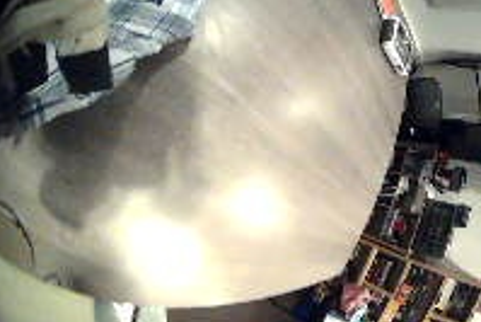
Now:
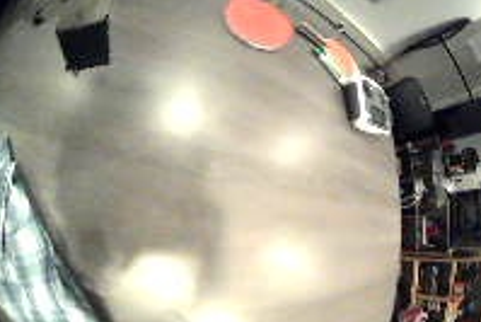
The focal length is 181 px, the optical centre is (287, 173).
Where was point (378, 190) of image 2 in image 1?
[385, 104]
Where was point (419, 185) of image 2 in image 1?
[403, 181]
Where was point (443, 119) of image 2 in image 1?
[447, 136]
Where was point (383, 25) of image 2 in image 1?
[428, 30]
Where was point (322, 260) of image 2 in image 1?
[335, 98]
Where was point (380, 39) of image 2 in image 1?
[421, 41]
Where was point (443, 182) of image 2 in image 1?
[426, 186]
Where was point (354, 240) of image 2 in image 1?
[359, 114]
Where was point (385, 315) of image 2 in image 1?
[357, 228]
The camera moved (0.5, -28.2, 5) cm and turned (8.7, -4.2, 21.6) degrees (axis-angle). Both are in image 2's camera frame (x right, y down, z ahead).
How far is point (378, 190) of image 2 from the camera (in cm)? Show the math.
In image 1: (385, 104)
Lens distortion: too large to triangulate
Estimated depth ~ 45.7 cm
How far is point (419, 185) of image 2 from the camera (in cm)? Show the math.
In image 1: (403, 181)
Lens distortion: too large to triangulate
Estimated depth ~ 162.1 cm
